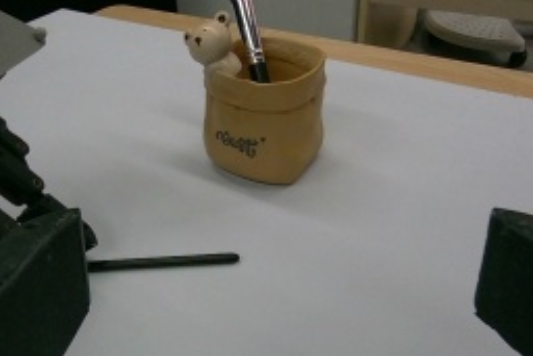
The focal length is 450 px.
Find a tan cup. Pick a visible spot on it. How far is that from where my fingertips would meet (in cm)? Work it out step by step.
Where the fingertips would meet: pixel (276, 226), depth ≈ 11.2 cm
Tan cup: pixel (265, 130), depth ≈ 28.1 cm
Forward = object depth - fingertip depth = 28.1 - 11.2 = 16.9 cm
Right of the fingertips ≈ 0.7 cm
Down from the fingertips ≈ -5.0 cm
Distance = sqrt(forward^2 + right^2 + down^2) = sqrt(16.9^2 + 0.7^2 + (-5.0)^2) = 17.6 cm
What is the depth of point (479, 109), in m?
0.364
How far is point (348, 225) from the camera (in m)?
0.275
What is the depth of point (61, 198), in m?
0.320
